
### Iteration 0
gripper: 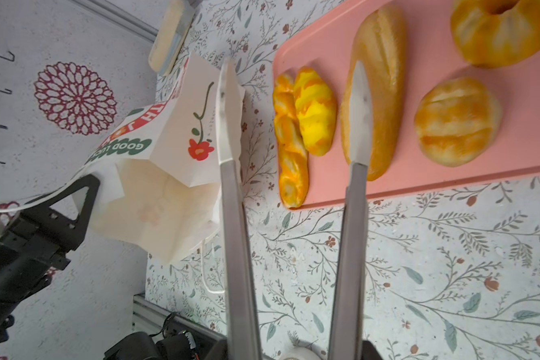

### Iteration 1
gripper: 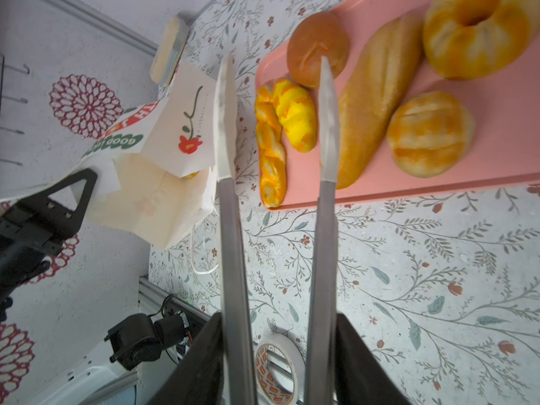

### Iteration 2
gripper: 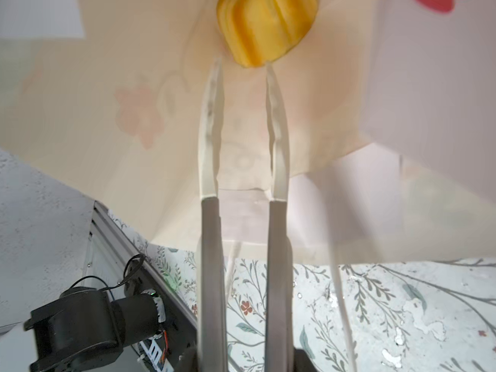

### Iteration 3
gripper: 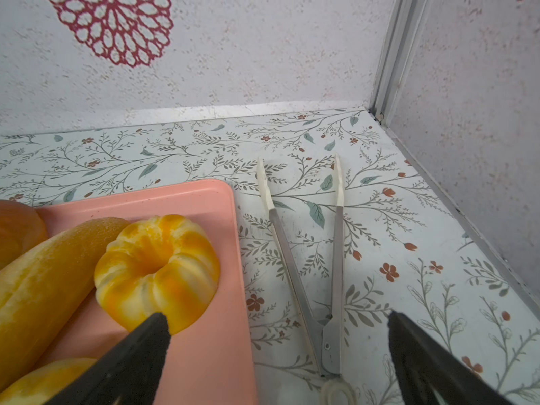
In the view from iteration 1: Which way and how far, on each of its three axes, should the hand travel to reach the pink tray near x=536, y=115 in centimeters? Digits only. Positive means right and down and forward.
(23.5, -5.7, 14.9)
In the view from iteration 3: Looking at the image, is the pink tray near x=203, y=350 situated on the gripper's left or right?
left
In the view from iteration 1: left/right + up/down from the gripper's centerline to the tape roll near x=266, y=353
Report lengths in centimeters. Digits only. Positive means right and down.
(-2.1, 31.7)
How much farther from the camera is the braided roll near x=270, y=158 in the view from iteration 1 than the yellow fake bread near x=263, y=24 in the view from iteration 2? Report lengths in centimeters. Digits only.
19.4
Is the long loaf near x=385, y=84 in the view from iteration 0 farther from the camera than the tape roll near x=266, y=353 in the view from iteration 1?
No
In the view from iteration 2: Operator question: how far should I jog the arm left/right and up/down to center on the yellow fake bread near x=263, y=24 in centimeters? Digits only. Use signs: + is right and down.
(1.5, -12.1)
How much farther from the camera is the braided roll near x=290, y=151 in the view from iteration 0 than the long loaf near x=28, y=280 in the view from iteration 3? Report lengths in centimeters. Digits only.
25.1
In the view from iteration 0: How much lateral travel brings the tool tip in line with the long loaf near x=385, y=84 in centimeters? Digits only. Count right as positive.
10.3
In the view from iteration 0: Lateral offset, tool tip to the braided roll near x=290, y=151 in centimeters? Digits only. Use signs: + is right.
-0.4
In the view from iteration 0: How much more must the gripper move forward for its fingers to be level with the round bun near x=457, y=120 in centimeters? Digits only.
19.6
